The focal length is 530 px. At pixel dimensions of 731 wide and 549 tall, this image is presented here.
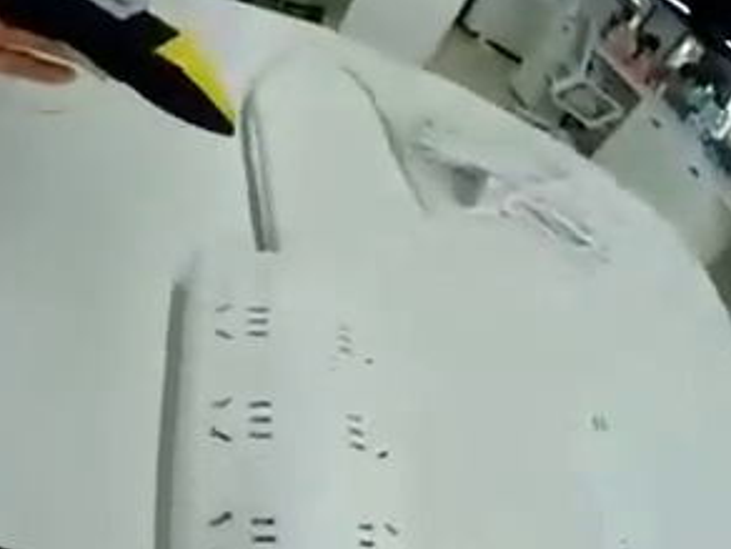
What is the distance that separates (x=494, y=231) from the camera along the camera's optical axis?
434 millimetres

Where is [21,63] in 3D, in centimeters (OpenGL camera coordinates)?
(-16.6, 12.1, -21.6)

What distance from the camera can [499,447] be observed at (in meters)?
0.279

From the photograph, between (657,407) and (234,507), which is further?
(657,407)

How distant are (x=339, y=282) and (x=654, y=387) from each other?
332 mm

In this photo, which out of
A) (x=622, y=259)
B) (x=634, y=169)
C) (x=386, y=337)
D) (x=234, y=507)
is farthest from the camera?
(x=634, y=169)

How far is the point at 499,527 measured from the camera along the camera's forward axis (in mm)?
243

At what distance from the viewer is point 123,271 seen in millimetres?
242

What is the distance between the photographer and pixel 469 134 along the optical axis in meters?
0.557

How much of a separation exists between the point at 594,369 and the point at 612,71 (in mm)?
3065

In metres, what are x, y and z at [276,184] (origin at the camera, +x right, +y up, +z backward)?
(-0.055, 0.059, -0.332)

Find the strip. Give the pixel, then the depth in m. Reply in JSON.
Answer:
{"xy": [281, 429], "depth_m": 0.196}

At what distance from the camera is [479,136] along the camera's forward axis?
0.568 metres

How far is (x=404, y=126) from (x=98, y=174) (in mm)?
293

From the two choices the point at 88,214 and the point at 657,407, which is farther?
the point at 657,407

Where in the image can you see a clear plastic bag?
(494, 179)

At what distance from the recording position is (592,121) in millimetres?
2757

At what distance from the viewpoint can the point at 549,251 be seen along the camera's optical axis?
1.536 feet

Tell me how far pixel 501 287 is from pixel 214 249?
0.704 feet
